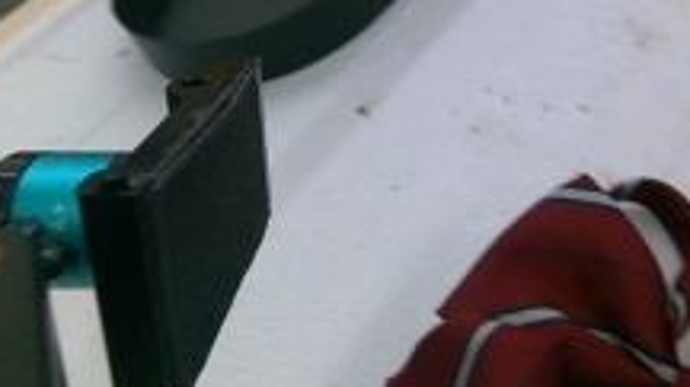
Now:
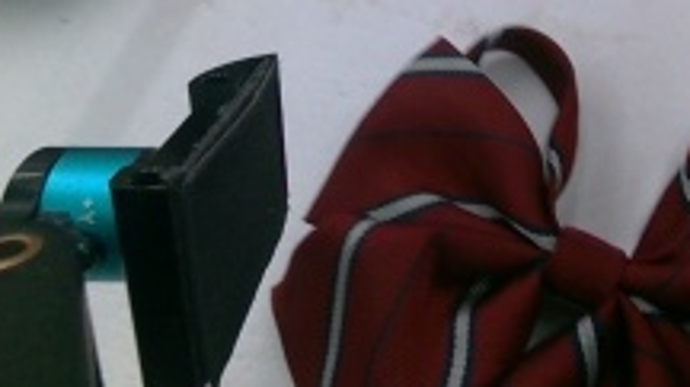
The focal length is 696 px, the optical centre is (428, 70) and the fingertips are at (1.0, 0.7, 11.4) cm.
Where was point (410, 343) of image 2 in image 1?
out of view
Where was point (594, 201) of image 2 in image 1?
out of view
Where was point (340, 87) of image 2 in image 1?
[476, 211]
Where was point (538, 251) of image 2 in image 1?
[658, 380]
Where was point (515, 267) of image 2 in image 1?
out of view
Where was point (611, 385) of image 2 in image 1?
out of view
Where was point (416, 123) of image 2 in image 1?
[551, 243]
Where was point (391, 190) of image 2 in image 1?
[521, 299]
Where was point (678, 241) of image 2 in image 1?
out of view
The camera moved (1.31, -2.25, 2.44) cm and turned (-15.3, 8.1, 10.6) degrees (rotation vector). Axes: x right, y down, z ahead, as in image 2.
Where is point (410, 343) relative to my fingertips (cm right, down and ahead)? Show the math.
In image 1: out of view, so can't triangulate
Estimated depth: about 14.9 cm
Right of the camera = (x - centre x) * depth / focal length = (410 - 428) * 14.9 / 696 = -0.4 cm
Down from the camera = (y - centre y) * depth / focal length = (343 - 70) * 14.9 / 696 = 5.8 cm
Offset = (right, down, depth) - fingertips = (-0.4, 5.8, 14.9) - (1.0, 0.7, 11.4) = (-1.4, 5.1, 3.5) cm
Between the fingers? no
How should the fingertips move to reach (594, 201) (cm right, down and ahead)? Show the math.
In image 1: out of view, so can't triangulate
Estimated depth: about 18.4 cm
Right of the camera = (x - centre x) * depth / focal length = (594 - 428) * 18.4 / 696 = 4.4 cm
Down from the camera = (y - centre y) * depth / focal length = (201 - 70) * 18.4 / 696 = 3.5 cm
Offset = (right, down, depth) - fingertips = (4.4, 3.5, 18.4) - (1.0, 0.7, 11.4) = (3.4, 2.8, 7.0) cm
Between the fingers? no
